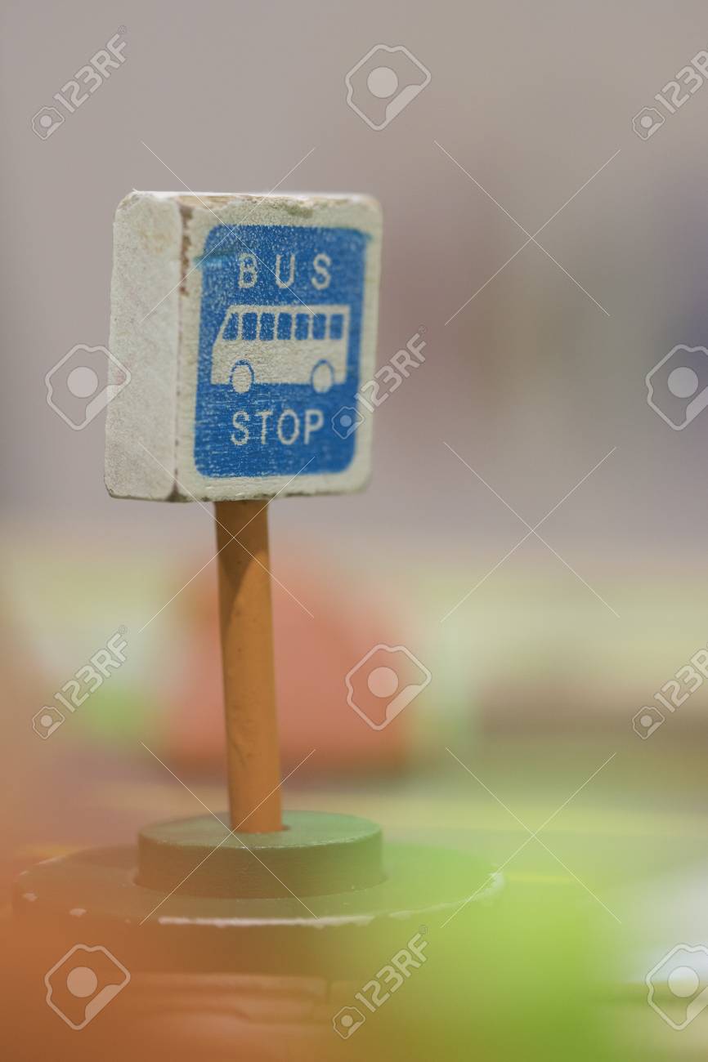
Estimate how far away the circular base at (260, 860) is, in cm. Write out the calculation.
Edges: (136, 860), (383, 852)
Actual size ≈ 3.5 cm
Apparent size = √((383 - 136)² + (860 - 852)²) = 247 px
Focal length ≈ 3970 px
Depth = focal length · actual size / apparent size = 3970 · 3.5 / 247 = 56.3 cm
